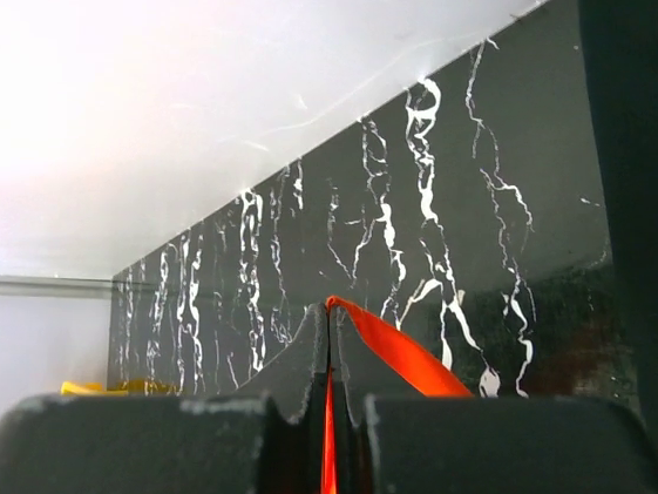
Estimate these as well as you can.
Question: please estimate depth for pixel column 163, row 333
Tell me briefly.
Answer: The camera is 59.1cm from pixel column 163, row 333.

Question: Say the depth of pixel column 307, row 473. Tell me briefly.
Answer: It's roughly 5.4cm from the lens.

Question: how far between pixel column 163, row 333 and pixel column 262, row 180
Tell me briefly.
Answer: The distance is about 28.2cm.

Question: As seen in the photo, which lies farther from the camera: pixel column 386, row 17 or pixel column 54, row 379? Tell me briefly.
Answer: Pixel column 54, row 379 is deeper.

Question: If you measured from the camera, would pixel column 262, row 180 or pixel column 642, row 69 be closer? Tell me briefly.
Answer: It looks like pixel column 642, row 69 is nearer.

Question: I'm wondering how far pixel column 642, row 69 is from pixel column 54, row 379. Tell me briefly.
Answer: The distance is about 90.4cm.

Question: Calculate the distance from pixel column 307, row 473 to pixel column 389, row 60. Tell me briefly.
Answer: Estimated: 25.6cm.

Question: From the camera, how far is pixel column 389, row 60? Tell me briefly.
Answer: 26.8cm from the camera.

